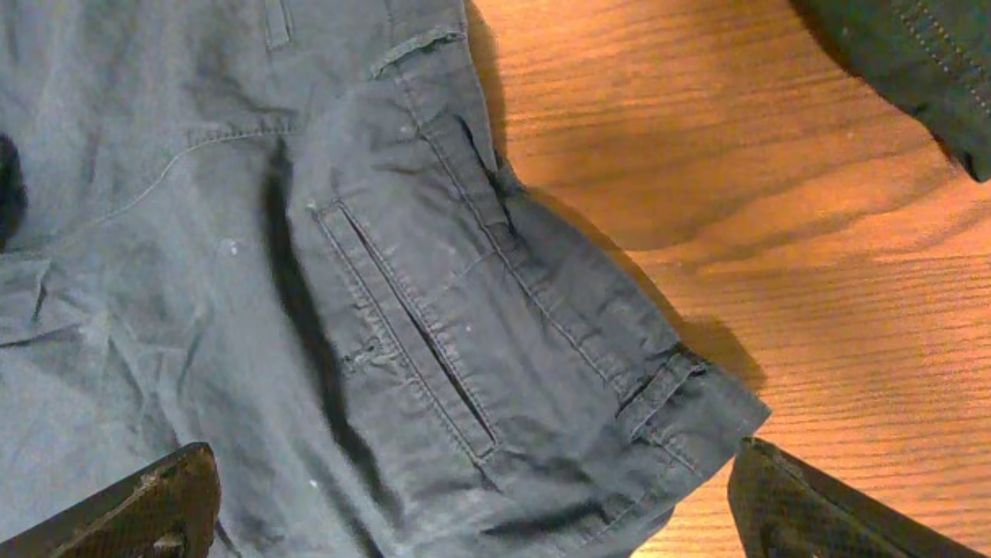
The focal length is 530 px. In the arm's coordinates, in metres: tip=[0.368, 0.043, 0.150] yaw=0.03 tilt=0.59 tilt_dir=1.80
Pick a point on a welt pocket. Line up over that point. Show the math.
Welt pocket: at (401, 327)
Where the gripper would land: (499, 438)
Offset right in the image ≈ -0.032 m
Offset up in the image ≈ 0.034 m
Image right, in the arm's axes = (cos(yaw), sin(yaw)) = (cos(0.03), sin(0.03)) = (1.000, 0.030)
Image up, in the arm's axes = (-sin(yaw), cos(yaw)) = (-0.030, 1.000)
Move = offset right × image right + offset up × image up = -0.032 × (1.000, 0.030) + 0.034 × (-0.030, 1.000) = (-0.033, 0.033) m
New position = tip + move = (0.368, 0.043) + (-0.033, 0.033) = (0.335, 0.076) m
Distance to move = √((-0.033)² + 0.033²) = 0.047 m
Lined up to begin with (within 0.02 m)? 0.047 ≥ 0.02, so no
